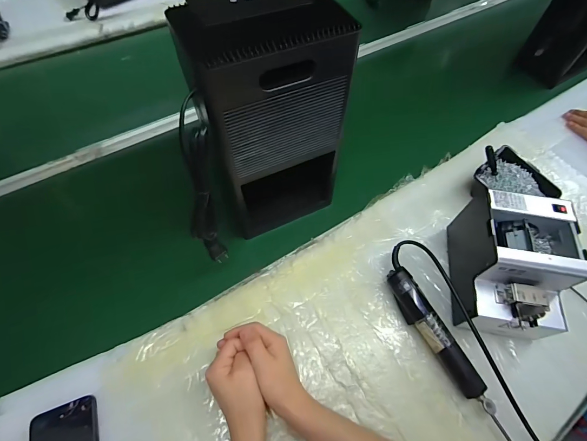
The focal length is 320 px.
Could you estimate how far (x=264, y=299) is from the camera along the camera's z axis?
527mm

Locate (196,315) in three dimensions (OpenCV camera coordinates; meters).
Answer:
(-0.150, 0.147, 0.513)

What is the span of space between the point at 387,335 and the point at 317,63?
0.40m

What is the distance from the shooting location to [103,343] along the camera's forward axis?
0.68m

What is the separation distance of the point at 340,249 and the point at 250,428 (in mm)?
301

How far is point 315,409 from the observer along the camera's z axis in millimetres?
401

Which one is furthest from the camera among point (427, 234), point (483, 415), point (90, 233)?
point (90, 233)

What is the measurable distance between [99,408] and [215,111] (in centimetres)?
42.0

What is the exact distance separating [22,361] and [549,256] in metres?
0.85

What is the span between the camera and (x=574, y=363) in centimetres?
48.5

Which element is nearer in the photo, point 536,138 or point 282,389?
point 282,389

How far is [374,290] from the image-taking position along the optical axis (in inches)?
21.26

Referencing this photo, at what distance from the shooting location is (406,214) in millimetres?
617

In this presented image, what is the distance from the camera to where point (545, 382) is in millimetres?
476

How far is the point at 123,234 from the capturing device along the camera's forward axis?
28.43 inches

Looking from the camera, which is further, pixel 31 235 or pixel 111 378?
pixel 31 235

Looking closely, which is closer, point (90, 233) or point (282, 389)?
point (282, 389)

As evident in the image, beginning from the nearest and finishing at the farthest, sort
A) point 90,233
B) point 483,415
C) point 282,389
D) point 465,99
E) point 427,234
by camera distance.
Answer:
point 282,389
point 483,415
point 427,234
point 90,233
point 465,99

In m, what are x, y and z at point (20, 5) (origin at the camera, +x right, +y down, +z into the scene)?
(-0.805, -0.637, 0.966)

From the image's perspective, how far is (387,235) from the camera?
58.8 centimetres

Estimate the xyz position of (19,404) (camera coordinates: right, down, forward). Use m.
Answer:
(-0.358, 0.241, 0.445)

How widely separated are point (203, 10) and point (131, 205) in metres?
0.49

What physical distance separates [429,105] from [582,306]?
0.62 meters
